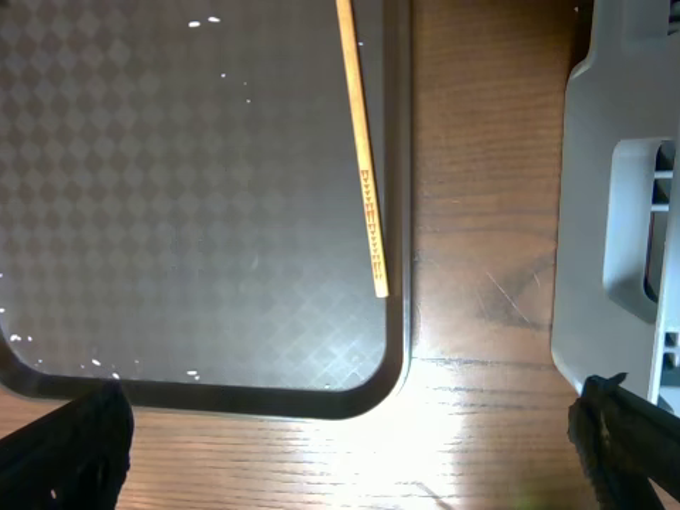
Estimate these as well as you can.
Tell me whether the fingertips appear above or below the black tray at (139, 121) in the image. below
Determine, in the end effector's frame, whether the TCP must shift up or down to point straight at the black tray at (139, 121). up
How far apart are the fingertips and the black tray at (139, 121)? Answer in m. 0.243
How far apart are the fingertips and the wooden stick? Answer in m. 0.176
